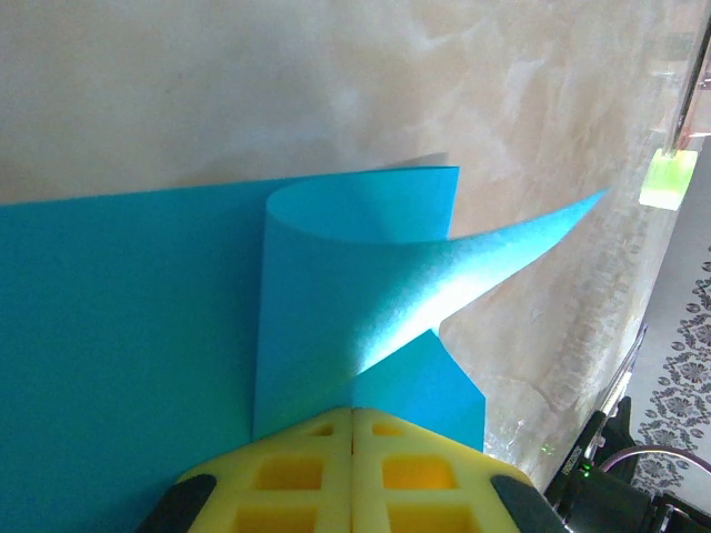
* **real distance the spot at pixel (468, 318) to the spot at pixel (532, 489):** 7.0 cm
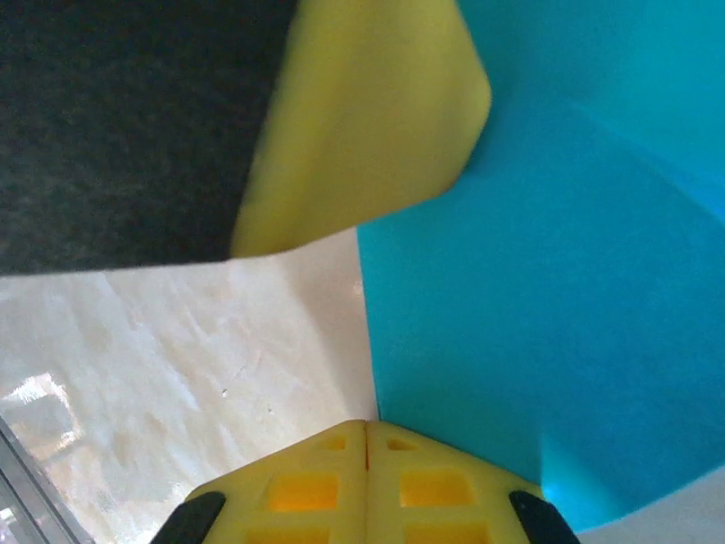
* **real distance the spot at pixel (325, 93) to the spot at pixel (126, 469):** 17.1 cm
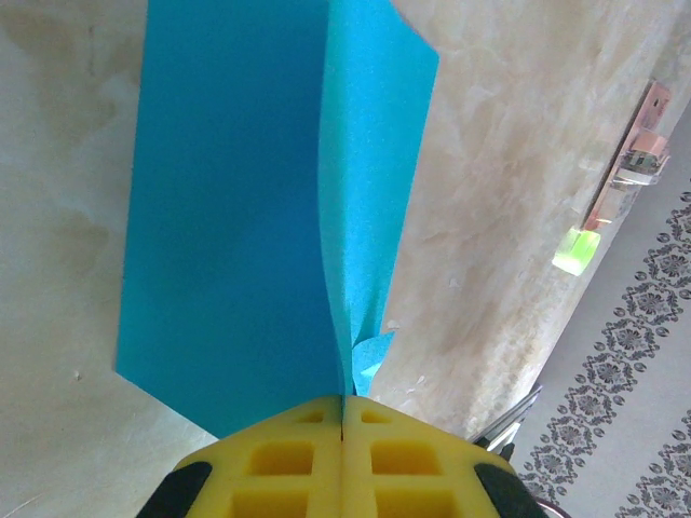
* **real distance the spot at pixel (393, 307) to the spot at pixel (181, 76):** 14.3 cm
